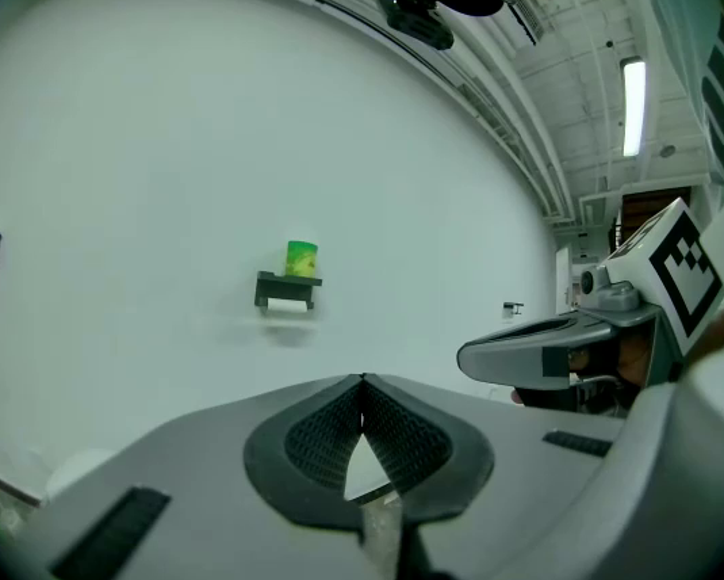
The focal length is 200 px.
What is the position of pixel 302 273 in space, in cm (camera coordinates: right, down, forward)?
(-16.0, -4.4, 53.3)

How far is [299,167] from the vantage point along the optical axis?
0.585 metres

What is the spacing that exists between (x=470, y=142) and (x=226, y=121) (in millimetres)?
1541

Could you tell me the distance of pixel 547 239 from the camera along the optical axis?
256.5 centimetres

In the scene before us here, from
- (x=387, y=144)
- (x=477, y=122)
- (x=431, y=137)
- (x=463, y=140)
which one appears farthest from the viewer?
(x=477, y=122)

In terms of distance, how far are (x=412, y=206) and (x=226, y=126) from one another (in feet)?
2.546

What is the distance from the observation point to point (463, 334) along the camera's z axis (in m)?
1.118

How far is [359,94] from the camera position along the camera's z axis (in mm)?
678

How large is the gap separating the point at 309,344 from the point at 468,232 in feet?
3.548

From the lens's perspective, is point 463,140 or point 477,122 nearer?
point 463,140

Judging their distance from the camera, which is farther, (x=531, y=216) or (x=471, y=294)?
(x=531, y=216)

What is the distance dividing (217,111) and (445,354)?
1408mm

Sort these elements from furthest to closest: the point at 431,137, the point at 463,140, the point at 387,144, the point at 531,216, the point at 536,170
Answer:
the point at 531,216 > the point at 536,170 > the point at 463,140 > the point at 431,137 > the point at 387,144

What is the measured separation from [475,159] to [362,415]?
171.3 centimetres

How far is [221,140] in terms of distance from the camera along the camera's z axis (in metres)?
0.442

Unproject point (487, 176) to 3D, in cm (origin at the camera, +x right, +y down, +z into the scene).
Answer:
(99.3, -87.2, 129.8)

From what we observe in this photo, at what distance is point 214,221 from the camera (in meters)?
0.470

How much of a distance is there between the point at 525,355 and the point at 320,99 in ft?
3.117

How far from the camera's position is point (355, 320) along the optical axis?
72.6cm

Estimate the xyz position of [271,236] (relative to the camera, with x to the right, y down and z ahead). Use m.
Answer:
(-0.270, -0.156, 0.561)

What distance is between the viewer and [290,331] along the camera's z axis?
1.992 feet

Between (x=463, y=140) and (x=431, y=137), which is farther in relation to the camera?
(x=463, y=140)

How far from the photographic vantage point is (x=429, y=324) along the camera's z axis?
37.06 inches
